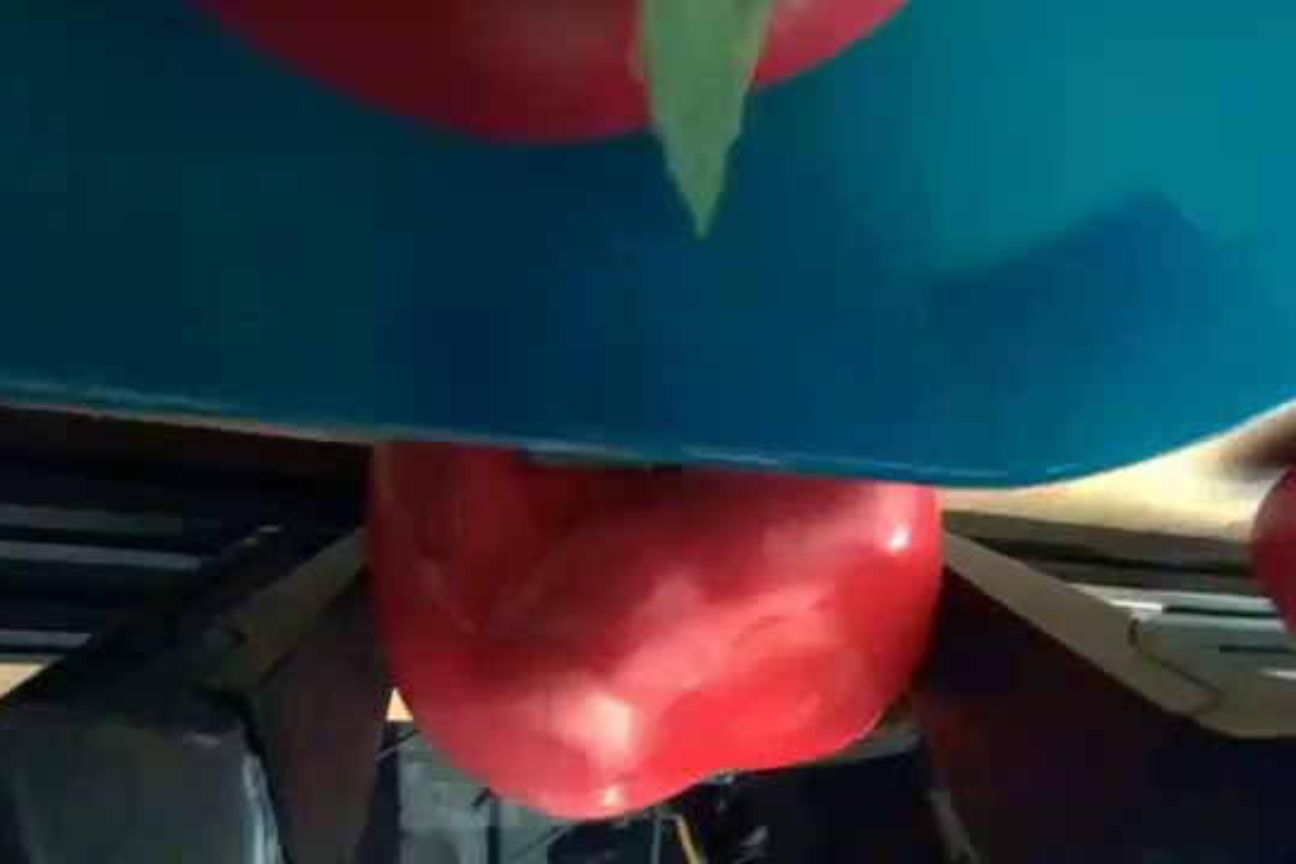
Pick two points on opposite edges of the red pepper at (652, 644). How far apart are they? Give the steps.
Actual span ≈ 6.0 cm
Endpoints: (379, 619), (915, 668)
Apparent span = √((915 - 379)² + (668 - 619)²) = 538 px
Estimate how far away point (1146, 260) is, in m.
0.060
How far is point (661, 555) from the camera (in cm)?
7.8
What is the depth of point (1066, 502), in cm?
20.2
